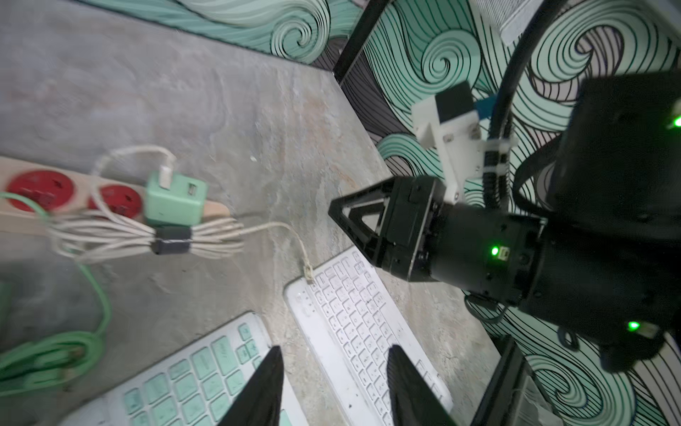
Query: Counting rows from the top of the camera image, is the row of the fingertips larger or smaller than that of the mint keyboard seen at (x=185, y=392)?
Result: smaller
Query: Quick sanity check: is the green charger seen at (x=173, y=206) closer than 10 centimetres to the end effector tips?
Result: no
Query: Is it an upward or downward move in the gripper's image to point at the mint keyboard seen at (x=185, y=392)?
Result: down
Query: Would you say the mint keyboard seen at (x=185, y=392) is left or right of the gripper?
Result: left
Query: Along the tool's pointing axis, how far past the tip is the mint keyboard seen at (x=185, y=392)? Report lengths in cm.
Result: about 5.2 centimetres
